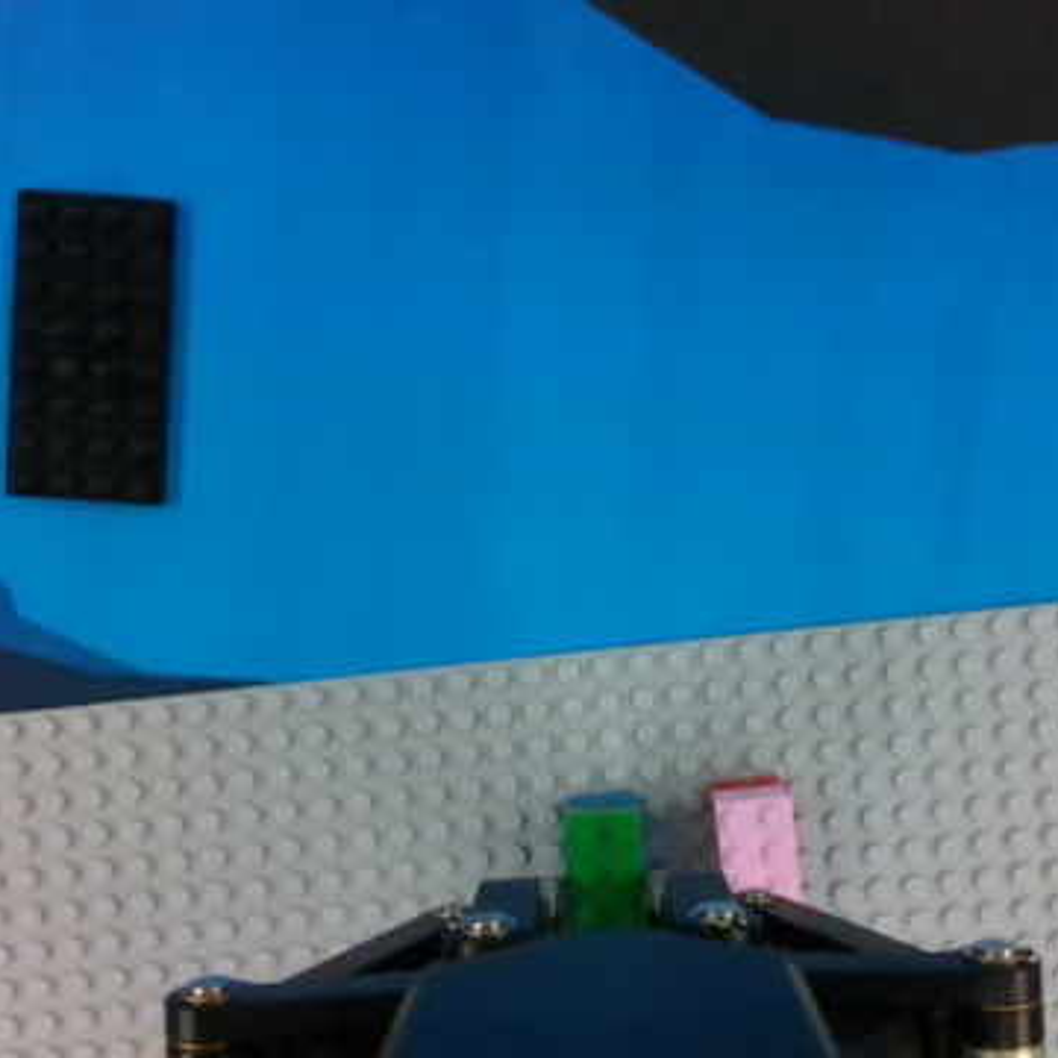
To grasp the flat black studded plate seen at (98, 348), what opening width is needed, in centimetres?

3 cm

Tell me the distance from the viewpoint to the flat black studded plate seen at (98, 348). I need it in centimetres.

28 cm

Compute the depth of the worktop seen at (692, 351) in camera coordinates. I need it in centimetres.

29 cm

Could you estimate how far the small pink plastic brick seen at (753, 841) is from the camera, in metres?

0.28 m

